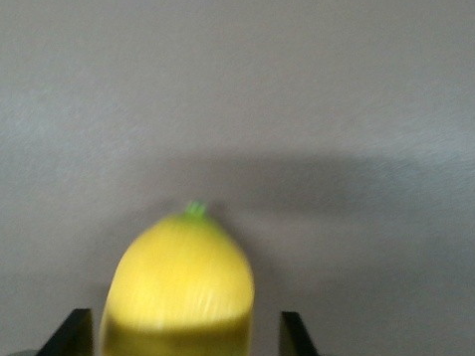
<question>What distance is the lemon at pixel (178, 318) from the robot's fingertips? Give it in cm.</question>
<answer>2.3 cm.</answer>
